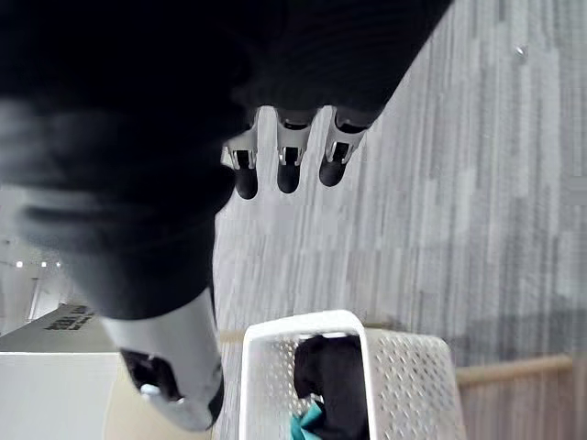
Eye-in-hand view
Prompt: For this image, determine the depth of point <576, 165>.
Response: Around 51 centimetres.

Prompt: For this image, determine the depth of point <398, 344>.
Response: Around 31 centimetres.

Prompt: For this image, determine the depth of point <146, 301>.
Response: Around 6 centimetres.

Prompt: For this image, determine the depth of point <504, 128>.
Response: Around 64 centimetres.

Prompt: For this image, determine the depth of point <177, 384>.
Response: Around 7 centimetres.

